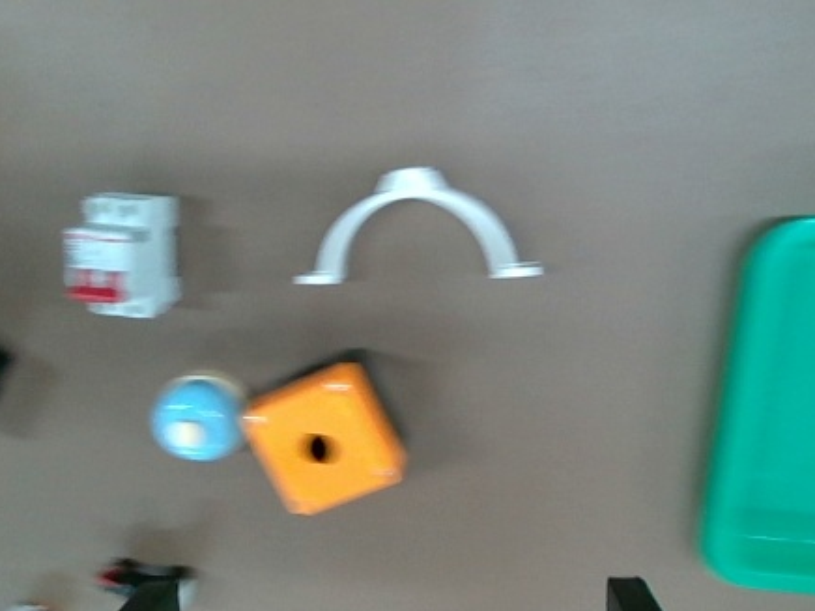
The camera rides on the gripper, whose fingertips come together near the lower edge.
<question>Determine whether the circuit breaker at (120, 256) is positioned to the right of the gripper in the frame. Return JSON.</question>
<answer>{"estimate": false}</answer>
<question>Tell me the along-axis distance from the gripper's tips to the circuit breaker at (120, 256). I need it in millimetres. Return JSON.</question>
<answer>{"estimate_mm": 282}</answer>
